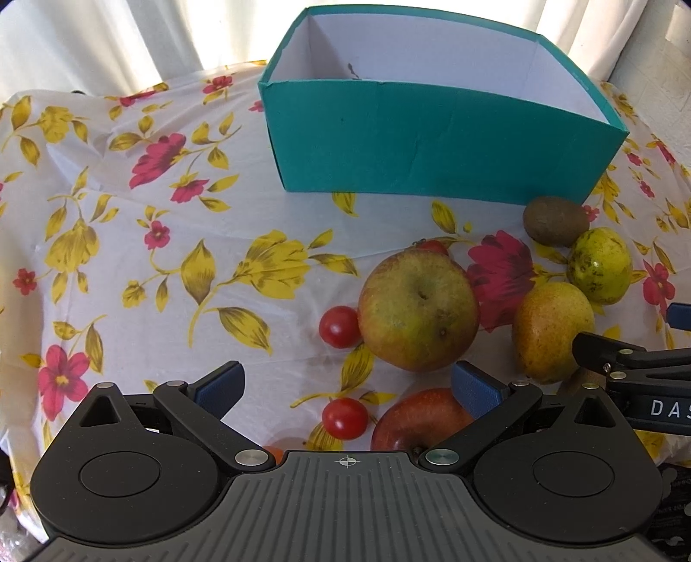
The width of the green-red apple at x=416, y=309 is 65 mm.
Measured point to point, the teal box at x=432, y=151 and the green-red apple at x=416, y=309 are 124 mm apart.
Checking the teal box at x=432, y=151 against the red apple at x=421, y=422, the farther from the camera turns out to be the teal box.
